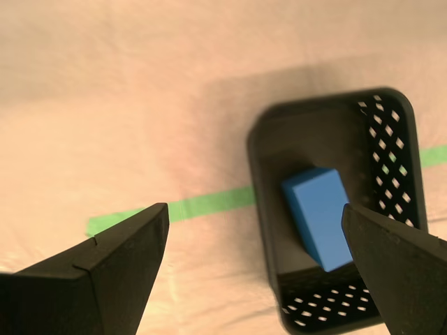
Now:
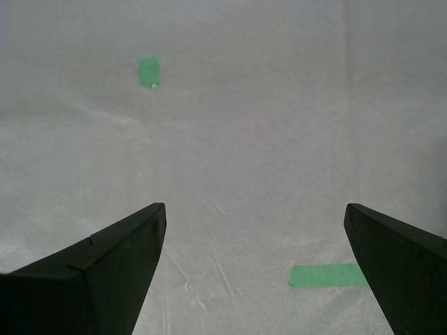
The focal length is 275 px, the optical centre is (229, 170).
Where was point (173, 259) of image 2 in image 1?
out of view
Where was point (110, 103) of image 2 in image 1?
out of view
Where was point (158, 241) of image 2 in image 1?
on the gripper
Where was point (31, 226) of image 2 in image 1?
out of view
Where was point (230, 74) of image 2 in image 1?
out of view
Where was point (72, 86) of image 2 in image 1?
out of view
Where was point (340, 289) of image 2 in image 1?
hidden
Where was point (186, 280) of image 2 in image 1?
out of view
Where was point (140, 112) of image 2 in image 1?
out of view
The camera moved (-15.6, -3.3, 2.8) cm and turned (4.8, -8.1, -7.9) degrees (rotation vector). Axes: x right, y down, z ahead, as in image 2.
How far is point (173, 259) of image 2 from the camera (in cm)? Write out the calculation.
Match in image 1: out of view, so can't triangulate
Depth by eye: about 23.7 cm
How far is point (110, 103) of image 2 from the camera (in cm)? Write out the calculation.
Match in image 1: out of view, so can't triangulate
Depth by eye: about 24.2 cm
